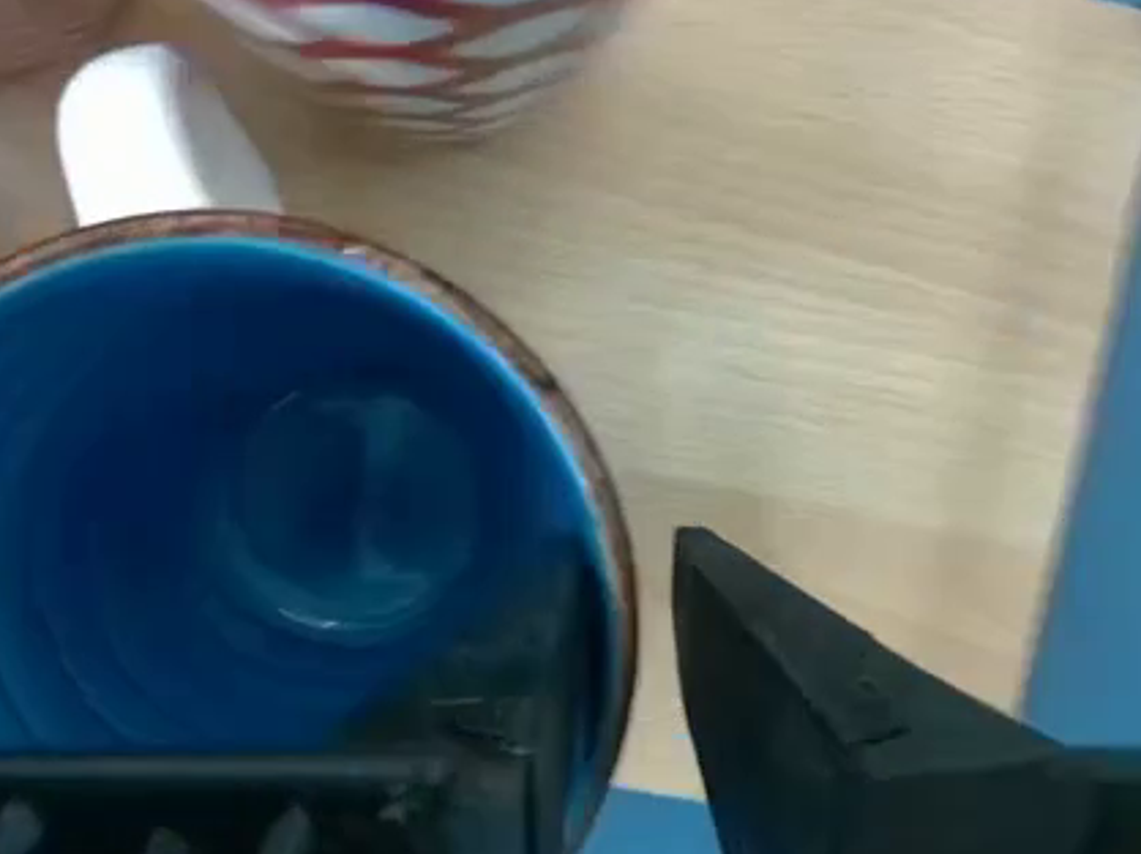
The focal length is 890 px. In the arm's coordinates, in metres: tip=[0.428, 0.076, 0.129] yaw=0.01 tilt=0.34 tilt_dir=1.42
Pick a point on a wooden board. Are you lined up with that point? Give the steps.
Wooden board: at (866, 266)
Spot straight below the gripper: (630, 563)
Error right in the image ≈ 0.065 m
Error up in the image ≈ 0.050 m
Image right, in the arm's axes = (cos(yaw), sin(yaw)) = (cos(0.01), sin(0.01)) = (1.000, 0.010)
Image up, in the arm's axes = (-sin(yaw), cos(yaw)) = (-0.010, 1.000)
Move = error right * image right + error up * image up = 0.065 * (1.000, 0.010) + 0.050 * (-0.010, 1.000) = (0.065, 0.051) m
New position = tip + move = (0.428, 0.076) + (0.065, 0.051) = (0.493, 0.127) m
Distance to move = sqrt(0.065^2 + 0.051^2) = 0.083 m
Lined up (within 0.02 m)? 0.083 >= 0.02, so no
